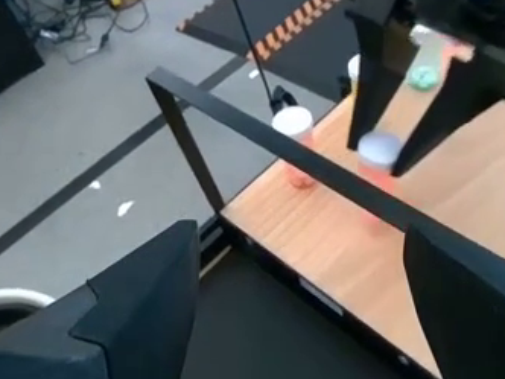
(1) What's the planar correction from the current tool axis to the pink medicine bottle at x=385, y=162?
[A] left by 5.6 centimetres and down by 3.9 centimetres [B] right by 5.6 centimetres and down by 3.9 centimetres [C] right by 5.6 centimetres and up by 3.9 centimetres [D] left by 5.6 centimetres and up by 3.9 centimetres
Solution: B
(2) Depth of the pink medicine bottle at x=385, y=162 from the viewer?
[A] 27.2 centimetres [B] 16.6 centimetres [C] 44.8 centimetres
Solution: A
